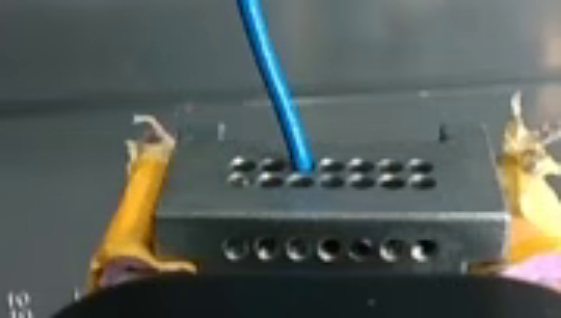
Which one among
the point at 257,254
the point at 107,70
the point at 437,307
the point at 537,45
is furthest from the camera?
the point at 107,70

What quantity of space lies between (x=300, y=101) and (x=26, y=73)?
0.07 meters

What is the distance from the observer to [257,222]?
110 mm

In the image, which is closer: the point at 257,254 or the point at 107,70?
the point at 257,254

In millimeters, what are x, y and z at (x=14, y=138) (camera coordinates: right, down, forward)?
(-70, -5, 249)

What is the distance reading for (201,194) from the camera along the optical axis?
115 millimetres

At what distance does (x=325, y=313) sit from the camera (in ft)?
0.27

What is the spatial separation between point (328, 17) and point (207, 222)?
0.383 feet

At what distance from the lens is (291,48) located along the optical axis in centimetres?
22.3

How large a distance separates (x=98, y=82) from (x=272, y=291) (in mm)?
164

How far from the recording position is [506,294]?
0.08m

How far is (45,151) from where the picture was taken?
24.8 centimetres

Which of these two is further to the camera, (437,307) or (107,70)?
(107,70)

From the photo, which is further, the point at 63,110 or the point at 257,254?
the point at 63,110

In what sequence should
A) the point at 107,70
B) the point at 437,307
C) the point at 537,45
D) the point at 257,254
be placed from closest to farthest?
the point at 437,307 → the point at 257,254 → the point at 537,45 → the point at 107,70

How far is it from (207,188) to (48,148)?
0.465 ft

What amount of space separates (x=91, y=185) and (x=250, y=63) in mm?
56

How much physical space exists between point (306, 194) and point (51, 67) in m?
0.14

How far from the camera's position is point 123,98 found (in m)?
0.24

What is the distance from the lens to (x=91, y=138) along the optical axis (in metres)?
0.24

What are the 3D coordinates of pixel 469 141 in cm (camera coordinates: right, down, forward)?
(2.5, -0.2, 12.2)

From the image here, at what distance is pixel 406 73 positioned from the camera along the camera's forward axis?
21.7 centimetres

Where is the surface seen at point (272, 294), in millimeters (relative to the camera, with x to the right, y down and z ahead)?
(-1, 12, 84)
